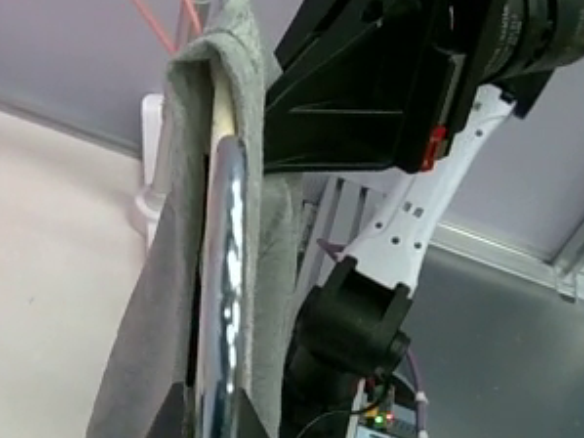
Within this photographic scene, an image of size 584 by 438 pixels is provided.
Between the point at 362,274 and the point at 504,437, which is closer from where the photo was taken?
the point at 362,274

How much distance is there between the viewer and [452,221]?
0.936m

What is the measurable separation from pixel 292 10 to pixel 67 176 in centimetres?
29.2

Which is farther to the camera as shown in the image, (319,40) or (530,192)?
(530,192)

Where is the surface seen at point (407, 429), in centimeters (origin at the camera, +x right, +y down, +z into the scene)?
(10.5, 19.2, 69.1)

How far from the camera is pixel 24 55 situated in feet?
3.003

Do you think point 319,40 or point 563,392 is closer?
point 319,40

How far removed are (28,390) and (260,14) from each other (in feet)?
1.488

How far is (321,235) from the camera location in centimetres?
85.8

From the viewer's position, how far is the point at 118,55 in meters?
0.892

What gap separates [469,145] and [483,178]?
287 millimetres

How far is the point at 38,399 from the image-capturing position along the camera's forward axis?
0.607m

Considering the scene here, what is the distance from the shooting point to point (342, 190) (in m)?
0.923

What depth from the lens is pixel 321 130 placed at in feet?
0.985

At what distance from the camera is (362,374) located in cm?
60.7

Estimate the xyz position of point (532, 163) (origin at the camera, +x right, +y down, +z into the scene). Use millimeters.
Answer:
(260, -58, 867)

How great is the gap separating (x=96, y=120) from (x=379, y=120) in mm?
704
